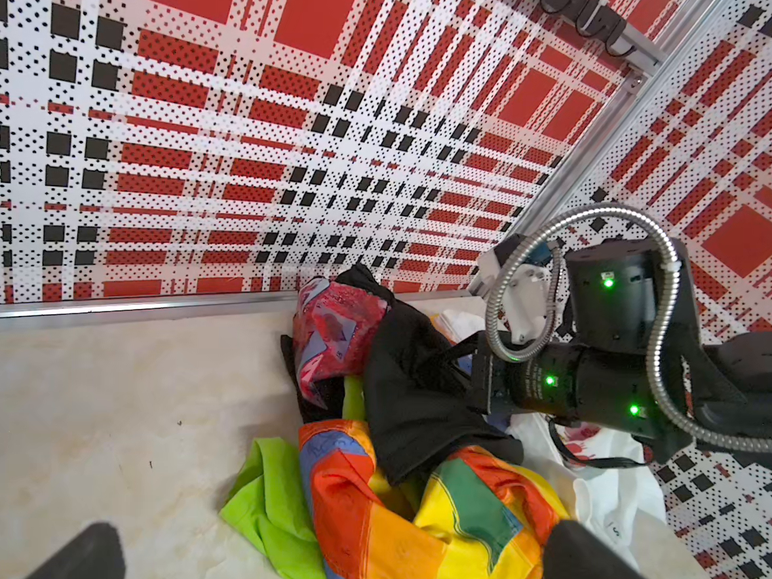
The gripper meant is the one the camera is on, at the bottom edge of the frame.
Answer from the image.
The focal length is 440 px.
the large black fabric garment near 422,421 fingertip range = 0.322 m
